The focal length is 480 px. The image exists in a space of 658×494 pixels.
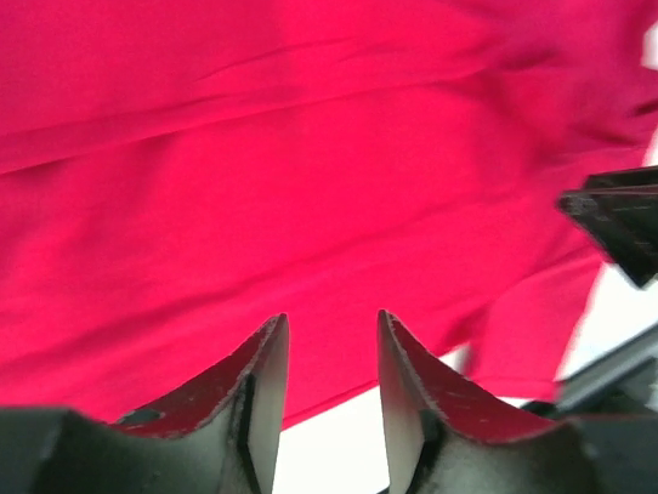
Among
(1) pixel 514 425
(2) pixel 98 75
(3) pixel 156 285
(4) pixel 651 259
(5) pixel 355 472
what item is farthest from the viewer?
(5) pixel 355 472

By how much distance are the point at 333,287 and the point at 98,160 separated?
158 millimetres

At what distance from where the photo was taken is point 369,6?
271 mm

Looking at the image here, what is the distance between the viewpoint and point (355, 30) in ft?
0.892

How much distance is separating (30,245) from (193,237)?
0.077 metres

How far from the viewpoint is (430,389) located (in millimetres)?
87

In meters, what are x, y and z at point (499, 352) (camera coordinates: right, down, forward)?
(0.153, 0.095, 0.421)

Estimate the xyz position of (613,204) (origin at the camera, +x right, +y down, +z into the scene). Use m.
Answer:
(0.178, -0.027, 0.294)

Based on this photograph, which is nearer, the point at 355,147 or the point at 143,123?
the point at 143,123

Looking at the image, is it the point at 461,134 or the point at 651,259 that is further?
the point at 461,134

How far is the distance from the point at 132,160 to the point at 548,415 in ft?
1.563

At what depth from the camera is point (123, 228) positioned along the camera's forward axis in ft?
0.801

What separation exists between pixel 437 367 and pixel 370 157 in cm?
21.9

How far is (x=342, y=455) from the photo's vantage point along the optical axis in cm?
36.8

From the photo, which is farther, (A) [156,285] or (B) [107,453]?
(A) [156,285]

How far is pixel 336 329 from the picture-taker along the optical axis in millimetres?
327

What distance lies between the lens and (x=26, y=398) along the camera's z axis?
9.62 inches

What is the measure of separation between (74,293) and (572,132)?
0.371 meters

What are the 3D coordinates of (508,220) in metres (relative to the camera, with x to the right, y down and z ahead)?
(0.143, -0.021, 0.377)

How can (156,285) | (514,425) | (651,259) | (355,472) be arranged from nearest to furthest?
(514,425) < (156,285) < (651,259) < (355,472)

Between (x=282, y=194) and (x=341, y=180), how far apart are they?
0.040 metres

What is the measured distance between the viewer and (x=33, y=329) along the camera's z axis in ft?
0.777

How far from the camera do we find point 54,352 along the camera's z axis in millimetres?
244
